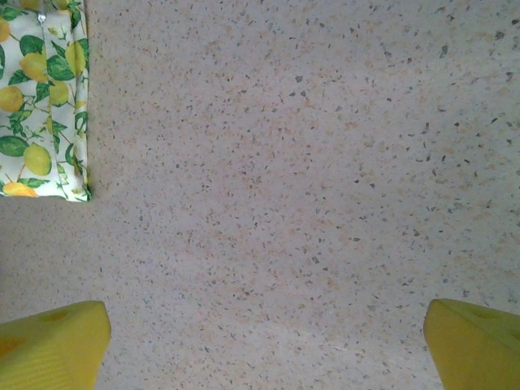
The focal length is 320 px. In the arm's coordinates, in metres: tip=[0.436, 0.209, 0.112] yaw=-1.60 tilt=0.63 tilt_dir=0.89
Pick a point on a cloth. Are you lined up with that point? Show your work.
Cloth: at (44, 42)
Where the gripper would land, going straight down: (352, 244)
Error right in the picture ≈ -0.246 m
Error up in the picture ≈ 0.148 m
Picture right, in the arm's axes = (cos(yaw), sin(yaw)) = (cos(-1.60), sin(-1.60)) = (-0.029, -1.000)
Picture up, in the arm's axes = (-sin(yaw), cos(yaw)) = (1.000, -0.029)
Move = error right × picture right + error up × picture up = -0.246 × (-0.029, -1.000) + 0.148 × (1.000, -0.029) = (0.155, 0.242) m
Goal = tip + move = (0.436, 0.209) + (0.155, 0.242) = (0.591, 0.451) m
Length of the move = √(0.155² + 0.242²) = 0.287 m
Lined up (within 0.02 m)? 0.287 ≥ 0.02, so no
